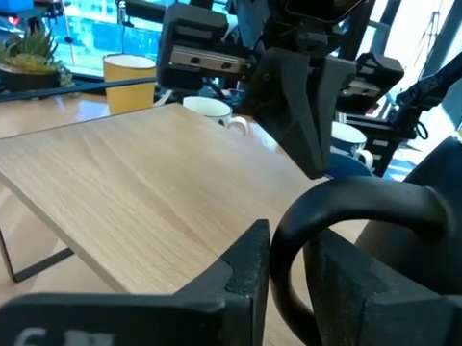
Consider two statements: the mug near column 209, row 107 is to the right of the handle near column 354, row 197, and the mug near column 209, row 107 is to the left of the handle near column 354, row 197. Which statement holds, the first claim or the second claim? -> the second claim
Which half of a mirrored copy of this photo contains the handle near column 354, row 197, right or left? -> left
In a NumPy image array indexed as img[row, col] with row 0 at the top, is the row index of the mug near column 209, row 107 smaller than that of the handle near column 354, row 197? -> yes
To approach the mug near column 209, row 107 from its side facing away from the gripper, should you come in from the right or left, in the camera's view? -> left
